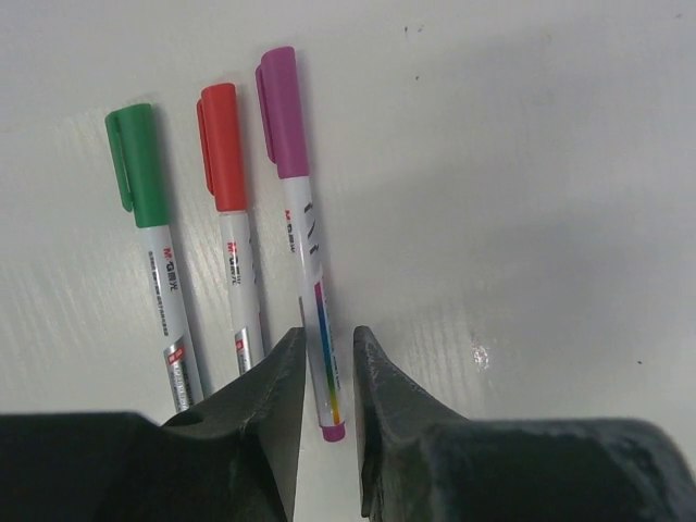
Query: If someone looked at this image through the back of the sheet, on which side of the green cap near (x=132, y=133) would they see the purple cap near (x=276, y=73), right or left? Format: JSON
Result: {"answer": "left"}
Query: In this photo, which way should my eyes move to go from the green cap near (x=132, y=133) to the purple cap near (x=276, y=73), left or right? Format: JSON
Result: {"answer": "right"}
